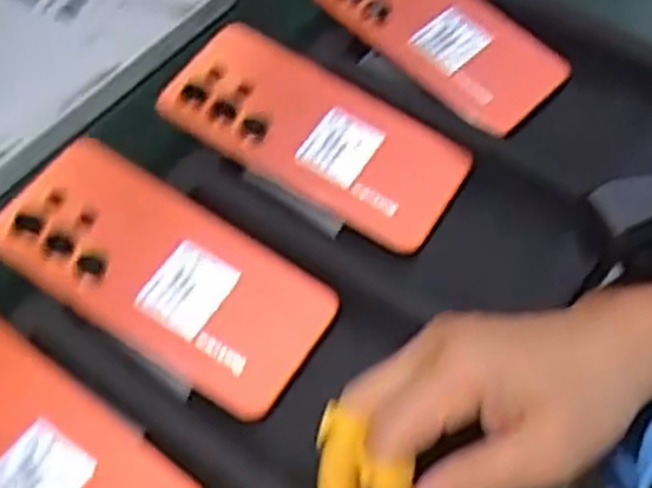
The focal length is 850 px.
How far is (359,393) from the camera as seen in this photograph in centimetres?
35.3

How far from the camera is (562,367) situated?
331mm

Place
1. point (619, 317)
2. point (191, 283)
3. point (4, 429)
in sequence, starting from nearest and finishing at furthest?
point (619, 317) → point (4, 429) → point (191, 283)

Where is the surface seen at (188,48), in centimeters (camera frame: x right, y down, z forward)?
(-9.5, -13.5, 59.8)

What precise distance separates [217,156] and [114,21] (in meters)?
0.149

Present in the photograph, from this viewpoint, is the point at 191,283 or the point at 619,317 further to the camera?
the point at 191,283

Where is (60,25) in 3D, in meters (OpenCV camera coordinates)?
(-0.176, -0.145, 0.576)

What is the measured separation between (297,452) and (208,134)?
0.192 meters

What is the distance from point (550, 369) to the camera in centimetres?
32.8

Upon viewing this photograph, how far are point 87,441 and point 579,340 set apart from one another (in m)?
0.223

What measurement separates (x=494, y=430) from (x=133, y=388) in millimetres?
178

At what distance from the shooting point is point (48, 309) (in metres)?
0.420

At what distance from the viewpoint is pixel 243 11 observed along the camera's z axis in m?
0.595

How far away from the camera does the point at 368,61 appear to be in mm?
544

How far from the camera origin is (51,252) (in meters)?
0.429

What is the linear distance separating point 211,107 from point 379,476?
24.9 cm

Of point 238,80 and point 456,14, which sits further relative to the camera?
point 456,14

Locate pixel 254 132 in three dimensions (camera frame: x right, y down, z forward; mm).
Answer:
(-41, -63, 487)

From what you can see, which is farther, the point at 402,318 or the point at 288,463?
the point at 402,318

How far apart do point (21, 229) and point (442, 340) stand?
227 millimetres

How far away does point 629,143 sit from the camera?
0.497 metres

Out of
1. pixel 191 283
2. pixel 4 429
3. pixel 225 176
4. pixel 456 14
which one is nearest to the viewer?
pixel 4 429

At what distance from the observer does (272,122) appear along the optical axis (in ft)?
1.597
